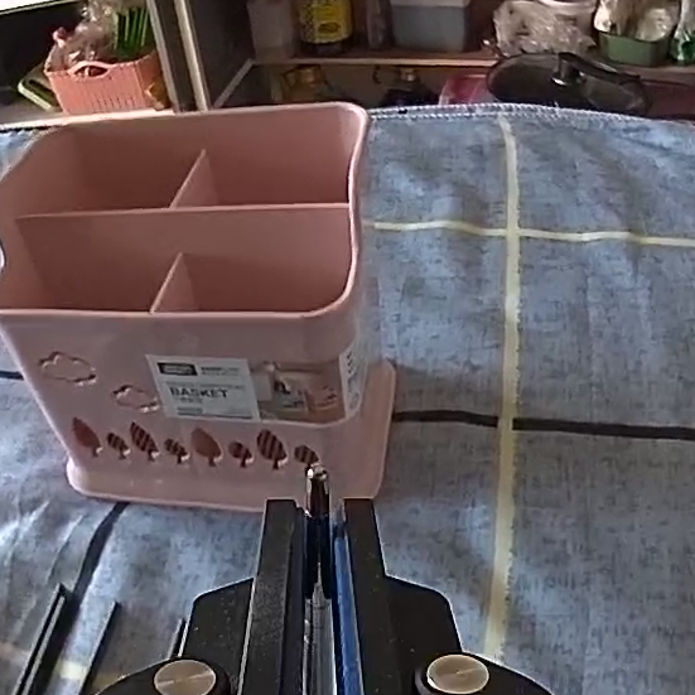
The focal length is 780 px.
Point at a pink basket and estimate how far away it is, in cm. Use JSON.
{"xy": [135, 362], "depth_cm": 28.6}
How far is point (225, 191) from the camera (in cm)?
33.1
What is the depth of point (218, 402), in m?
0.293
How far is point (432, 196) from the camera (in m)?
0.499
